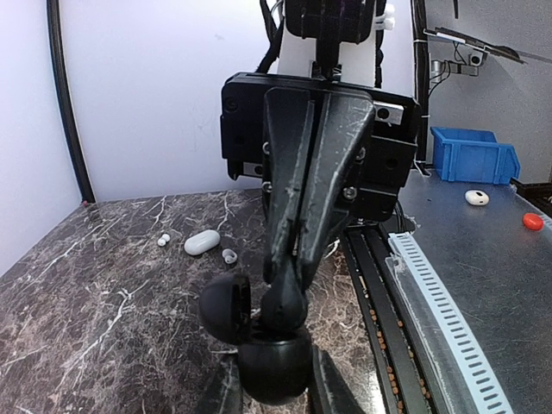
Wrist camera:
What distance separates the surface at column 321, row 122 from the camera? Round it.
approx. 4 inches
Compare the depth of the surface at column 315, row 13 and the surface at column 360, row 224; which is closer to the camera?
the surface at column 315, row 13
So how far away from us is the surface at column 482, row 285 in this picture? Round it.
approx. 13 inches
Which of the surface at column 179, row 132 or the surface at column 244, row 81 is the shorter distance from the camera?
the surface at column 244, row 81
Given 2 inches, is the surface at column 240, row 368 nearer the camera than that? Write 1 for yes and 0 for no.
0
